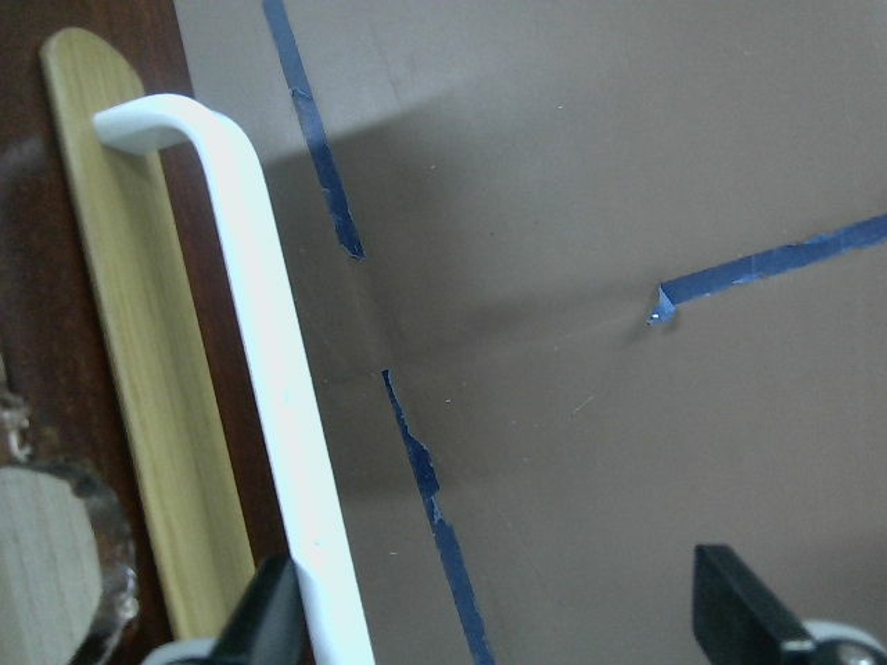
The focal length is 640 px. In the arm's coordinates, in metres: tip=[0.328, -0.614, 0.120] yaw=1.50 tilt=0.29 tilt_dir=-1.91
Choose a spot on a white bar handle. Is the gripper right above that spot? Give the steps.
White bar handle: at (264, 348)
Going straight down, the gripper lands at: (552, 464)
Error right in the picture ≈ -0.040 m
Error up in the picture ≈ 0.057 m
Picture right, in the arm's axes = (cos(yaw), sin(yaw)) = (cos(1.50), sin(1.50)) = (0.071, 0.997)
Picture up, in the arm's axes = (-sin(yaw), cos(yaw)) = (-0.997, 0.071)
Move = error right × picture right + error up × picture up = -0.040 × (0.071, 0.997) + 0.057 × (-0.997, 0.071) = (-0.060, -0.036) m
New position = tip + move = (0.328, -0.614) + (-0.060, -0.036) = (0.268, -0.650) m
Distance to move = √((-0.060)² + (-0.036)²) = 0.070 m
Lined up (within 0.02 m)? 0.070 ≥ 0.02, so no
